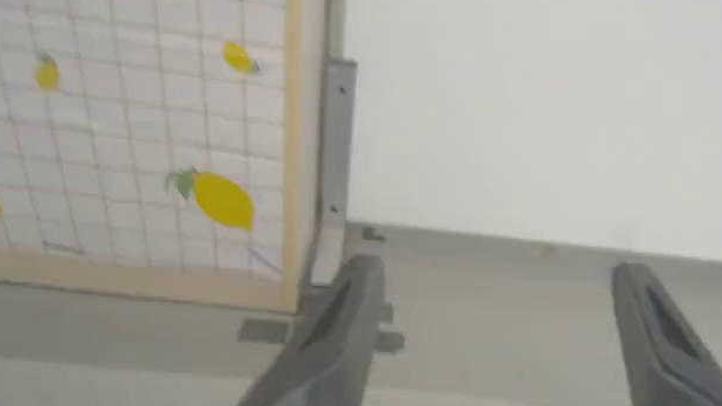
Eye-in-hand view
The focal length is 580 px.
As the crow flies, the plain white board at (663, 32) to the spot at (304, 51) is 53.5 cm.
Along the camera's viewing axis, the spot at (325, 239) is 100.7 cm out.
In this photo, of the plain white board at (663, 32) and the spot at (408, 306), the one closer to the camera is the plain white board at (663, 32).
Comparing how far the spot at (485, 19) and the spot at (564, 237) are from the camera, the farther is the spot at (564, 237).
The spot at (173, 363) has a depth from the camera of 86.6 cm.
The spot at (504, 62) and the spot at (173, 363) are 65.6 cm apart.
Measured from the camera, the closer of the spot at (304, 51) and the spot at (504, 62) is the spot at (304, 51).
